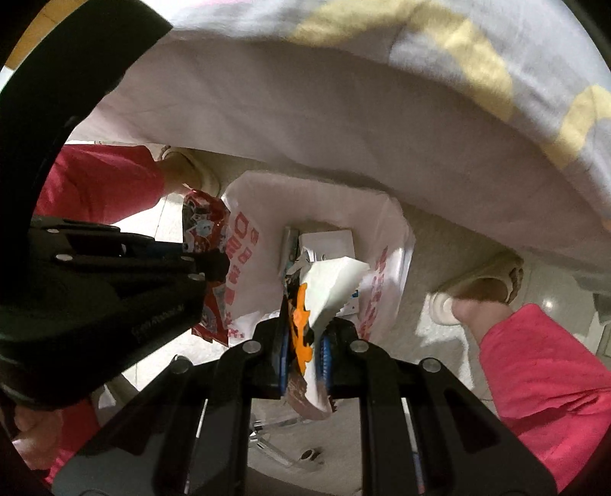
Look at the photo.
At what distance from the camera does point 451,353 appear in cm? Digits only. 41.2
Let me know the depth of point 224,197. Report lengths in cm. Digits only. 27.5
For this image, determine the depth of point 333,76. Report lengths in cm. Digits only. 8.4
is point 190,122 nearer to camera compared to point 476,135
True or false? False
Estimate the camera's range to point 377,159. Report lengths in cm. Digits only. 17.7
